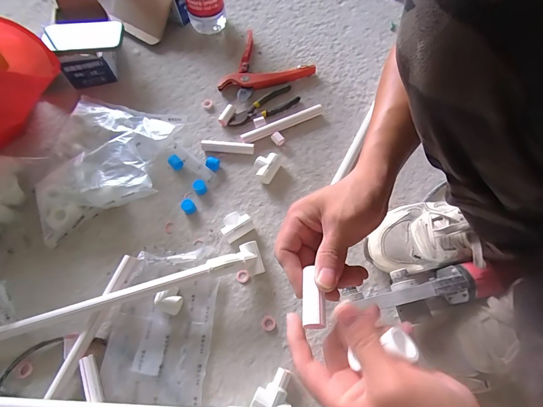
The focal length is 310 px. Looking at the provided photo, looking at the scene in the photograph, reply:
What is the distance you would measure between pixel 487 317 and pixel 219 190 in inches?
18.18

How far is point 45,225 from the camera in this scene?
0.55m

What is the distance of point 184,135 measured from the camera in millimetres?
631

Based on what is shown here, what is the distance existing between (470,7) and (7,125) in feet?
2.33

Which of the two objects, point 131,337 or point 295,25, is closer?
point 131,337

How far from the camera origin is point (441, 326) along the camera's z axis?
431 millimetres

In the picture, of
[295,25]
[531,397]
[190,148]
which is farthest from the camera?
[295,25]

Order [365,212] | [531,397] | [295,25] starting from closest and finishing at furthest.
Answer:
[365,212] → [531,397] → [295,25]

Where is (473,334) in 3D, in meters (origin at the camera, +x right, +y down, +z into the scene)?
(0.271, 0.177, 0.414)

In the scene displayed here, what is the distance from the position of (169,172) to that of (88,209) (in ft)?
0.51

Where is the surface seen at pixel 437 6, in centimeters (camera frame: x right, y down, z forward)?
(9.0, -10.7, 16.6)

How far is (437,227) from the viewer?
468 millimetres

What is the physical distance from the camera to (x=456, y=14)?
0.16 m

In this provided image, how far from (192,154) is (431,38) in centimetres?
50.0

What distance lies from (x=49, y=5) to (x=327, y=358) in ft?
3.49

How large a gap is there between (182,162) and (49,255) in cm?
28.9

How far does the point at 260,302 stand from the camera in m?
0.51

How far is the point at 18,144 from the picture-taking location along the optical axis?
0.65 m

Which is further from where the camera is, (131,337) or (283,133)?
(283,133)

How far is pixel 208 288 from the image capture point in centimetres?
51.7

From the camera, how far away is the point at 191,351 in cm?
47.7

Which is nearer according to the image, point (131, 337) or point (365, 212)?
point (365, 212)

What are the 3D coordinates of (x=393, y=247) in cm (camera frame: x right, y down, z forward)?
(19.0, 6.9, 47.9)
